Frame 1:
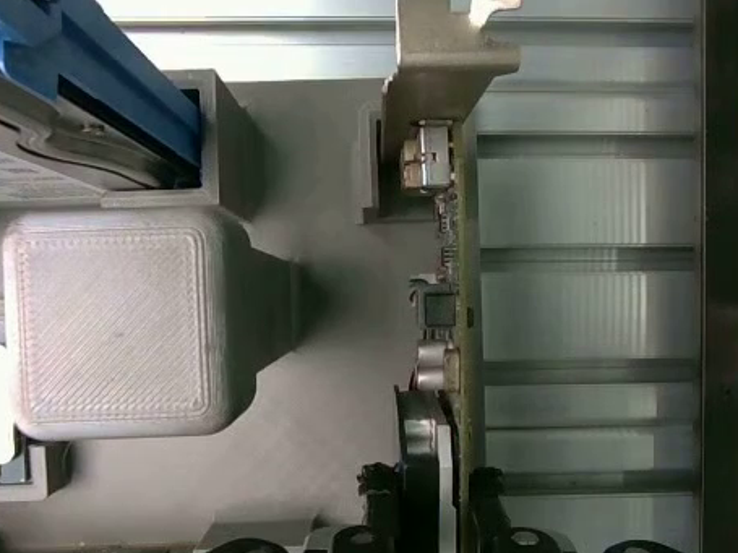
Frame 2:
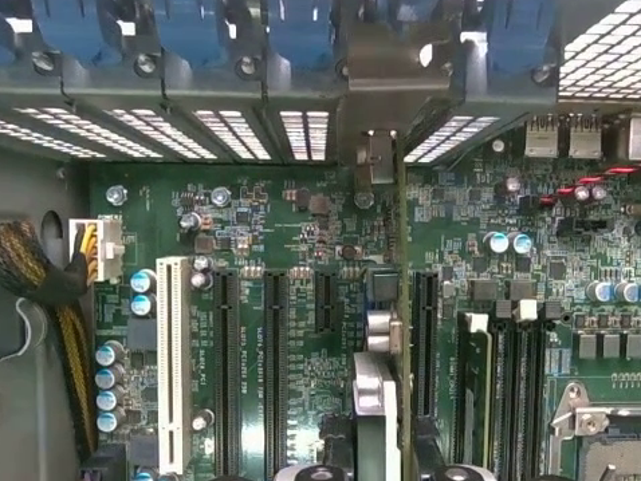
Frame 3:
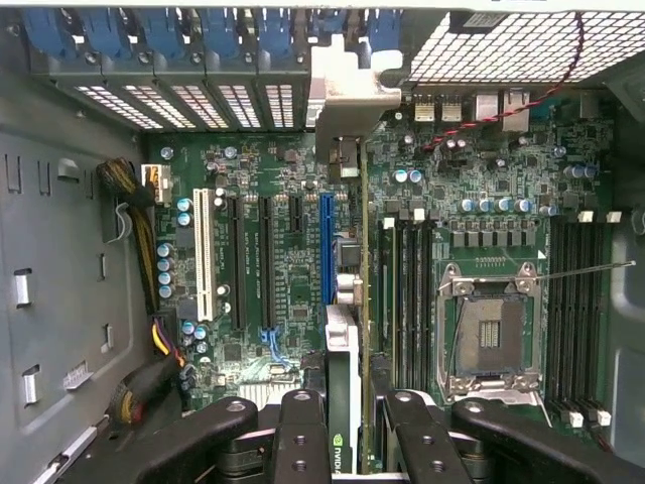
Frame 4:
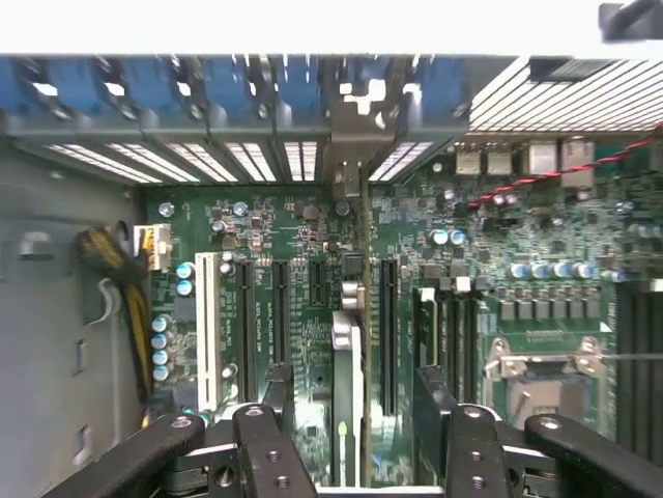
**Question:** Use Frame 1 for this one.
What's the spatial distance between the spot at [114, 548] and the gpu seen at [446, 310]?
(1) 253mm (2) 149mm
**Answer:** 2

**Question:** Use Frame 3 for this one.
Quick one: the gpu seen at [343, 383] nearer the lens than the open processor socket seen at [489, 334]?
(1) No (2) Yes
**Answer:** 2

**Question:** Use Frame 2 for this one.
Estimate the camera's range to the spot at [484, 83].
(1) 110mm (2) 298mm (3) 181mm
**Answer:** 1

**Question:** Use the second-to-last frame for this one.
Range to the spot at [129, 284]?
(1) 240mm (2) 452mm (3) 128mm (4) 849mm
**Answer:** 1

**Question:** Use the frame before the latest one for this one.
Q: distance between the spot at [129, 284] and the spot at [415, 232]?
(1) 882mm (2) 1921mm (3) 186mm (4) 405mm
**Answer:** 3

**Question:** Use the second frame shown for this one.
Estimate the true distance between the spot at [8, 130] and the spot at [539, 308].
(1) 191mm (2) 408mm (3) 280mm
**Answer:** 1

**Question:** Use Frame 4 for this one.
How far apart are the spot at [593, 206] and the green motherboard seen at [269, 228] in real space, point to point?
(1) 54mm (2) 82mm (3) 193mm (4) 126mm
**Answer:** 3

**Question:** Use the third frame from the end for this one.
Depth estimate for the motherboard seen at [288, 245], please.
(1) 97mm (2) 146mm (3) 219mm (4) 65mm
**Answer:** 3

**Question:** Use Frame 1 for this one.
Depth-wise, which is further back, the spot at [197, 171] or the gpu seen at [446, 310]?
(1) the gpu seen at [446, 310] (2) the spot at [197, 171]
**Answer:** 2

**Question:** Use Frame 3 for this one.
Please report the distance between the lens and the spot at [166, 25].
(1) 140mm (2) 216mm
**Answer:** 1

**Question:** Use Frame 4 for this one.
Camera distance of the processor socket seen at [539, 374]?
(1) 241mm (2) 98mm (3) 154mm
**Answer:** 1

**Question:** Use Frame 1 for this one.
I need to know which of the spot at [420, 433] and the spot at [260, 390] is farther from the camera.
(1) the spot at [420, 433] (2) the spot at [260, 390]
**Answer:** 2

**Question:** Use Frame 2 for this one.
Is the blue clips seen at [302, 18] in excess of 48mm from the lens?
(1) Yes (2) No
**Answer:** 1

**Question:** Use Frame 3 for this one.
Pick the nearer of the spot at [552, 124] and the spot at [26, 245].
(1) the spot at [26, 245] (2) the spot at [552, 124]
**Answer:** 1

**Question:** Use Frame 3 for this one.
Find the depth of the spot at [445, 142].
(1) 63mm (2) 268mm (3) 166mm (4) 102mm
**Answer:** 2

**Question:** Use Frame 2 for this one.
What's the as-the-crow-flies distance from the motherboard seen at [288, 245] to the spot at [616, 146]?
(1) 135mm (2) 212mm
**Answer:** 1

